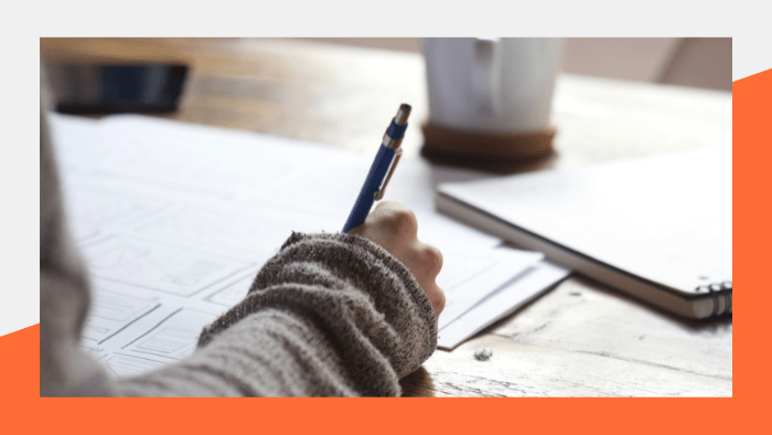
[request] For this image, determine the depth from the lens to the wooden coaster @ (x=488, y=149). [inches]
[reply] Maybe 27.6 inches.
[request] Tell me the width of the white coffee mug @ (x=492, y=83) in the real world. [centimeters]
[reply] It's about 8.4 centimeters across.
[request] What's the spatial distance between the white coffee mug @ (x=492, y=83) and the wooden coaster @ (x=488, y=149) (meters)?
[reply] Close to 0.049 meters.
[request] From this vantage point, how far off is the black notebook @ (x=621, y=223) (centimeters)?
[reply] 55.2 centimeters, roughly.
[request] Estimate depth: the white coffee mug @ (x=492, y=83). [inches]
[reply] About 26.6 inches.
